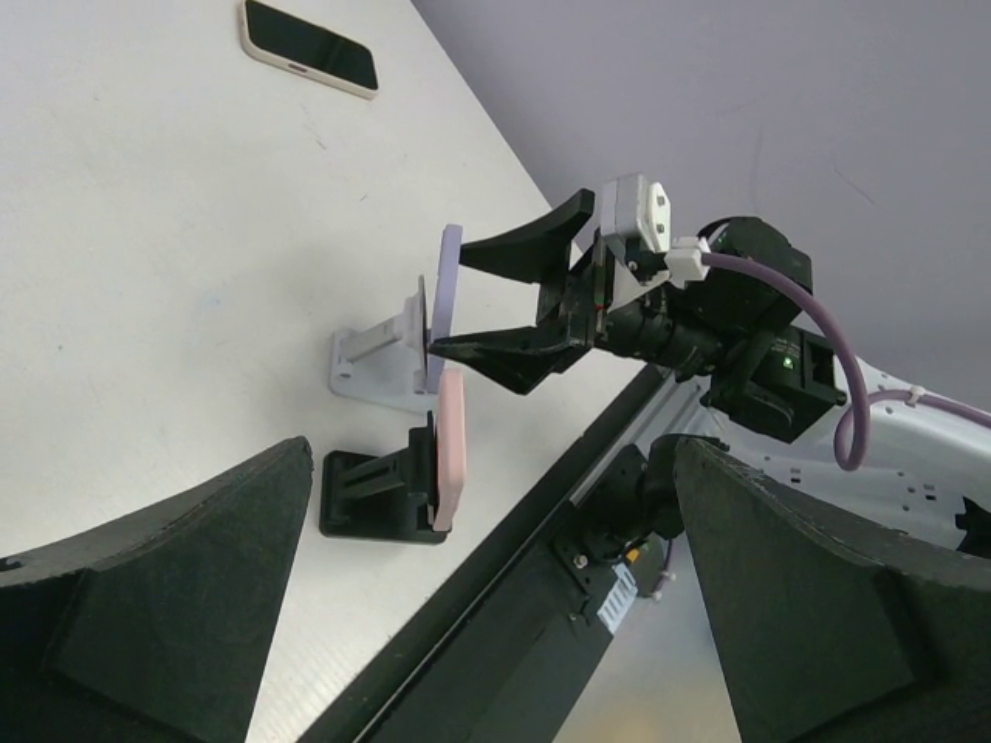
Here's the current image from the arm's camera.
**Question for the scene: gripper goes 7 cm ahead in its facing direction — is the black stand near x=360, y=503 still beyond it?**
Yes.

**Hey, is the phone stand near x=380, y=364 within 30 cm of your fingertips right now?**
No.

**Which way is the black stand near x=360, y=503 from the gripper, left or right?**
Left.

